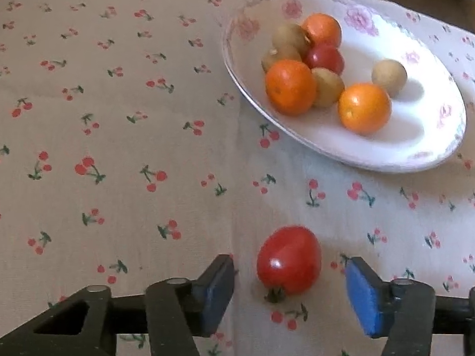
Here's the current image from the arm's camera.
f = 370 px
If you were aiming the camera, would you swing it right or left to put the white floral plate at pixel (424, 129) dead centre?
Right
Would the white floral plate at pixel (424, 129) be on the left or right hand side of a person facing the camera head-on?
Left
